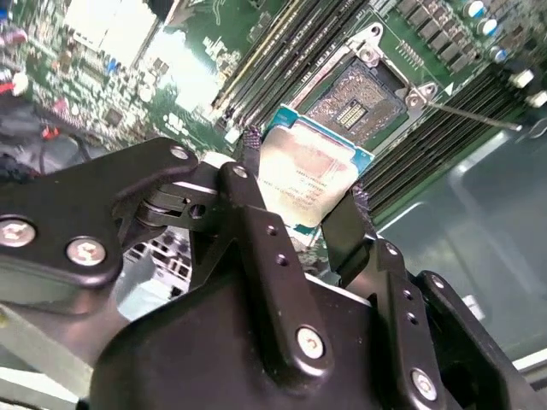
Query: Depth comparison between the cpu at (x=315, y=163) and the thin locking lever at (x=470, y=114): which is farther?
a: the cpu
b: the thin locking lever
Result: b
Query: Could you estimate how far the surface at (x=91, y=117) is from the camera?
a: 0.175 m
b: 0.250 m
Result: b
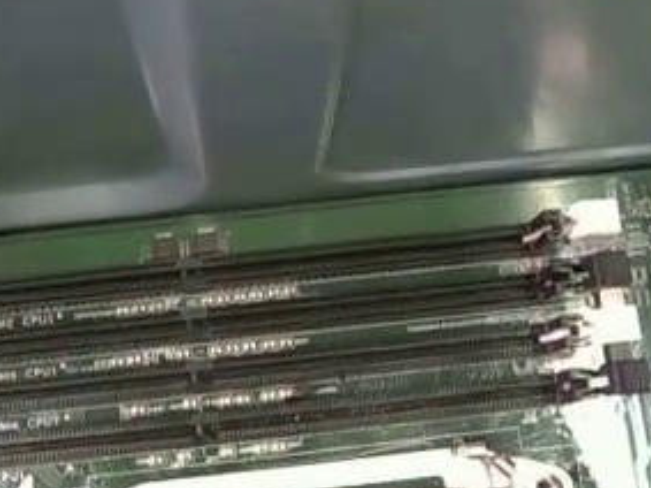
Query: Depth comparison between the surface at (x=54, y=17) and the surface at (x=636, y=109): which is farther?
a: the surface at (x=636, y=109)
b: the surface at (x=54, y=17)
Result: a
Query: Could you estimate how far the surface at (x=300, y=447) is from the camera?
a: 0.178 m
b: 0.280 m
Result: a
